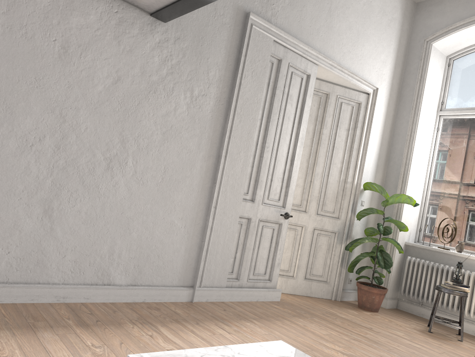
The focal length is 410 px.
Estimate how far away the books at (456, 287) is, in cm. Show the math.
Opposite edges: (444, 284), (469, 290)
Physical size ≈ 30.3 cm
Size in the image = √((469 − 444)² + (290 − 284)²) = 26 px
Distance = focal length × physical size / size in the image = 410 × 30.3 / 26 = 477.8 cm
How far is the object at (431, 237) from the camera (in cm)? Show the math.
Opposite edges: (433, 225), (428, 246)
Physical size ≈ 28.8 cm
Size in the image = √((433 − 428)² + (246 − 225)²) = 22 px
Distance = focal length × physical size / size in the image = 410 × 28.8 / 22 = 536.7 cm
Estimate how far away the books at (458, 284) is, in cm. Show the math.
Opposite edges: (444, 282), (469, 287)
Physical size ≈ 29.9 cm
Size in the image = √((469 − 444)² + (287 − 282)²) = 25 px
Distance = focal length × physical size / size in the image = 410 × 29.9 / 25 = 490.4 cm
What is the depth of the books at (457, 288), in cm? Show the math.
Opposite edges: (440, 285), (470, 291)
Physical size ≈ 34.8 cm
Size in the image = √((470 − 440)² + (291 − 285)²) = 31 px
Distance = focal length × physical size / size in the image = 410 × 34.8 / 31 = 460.3 cm
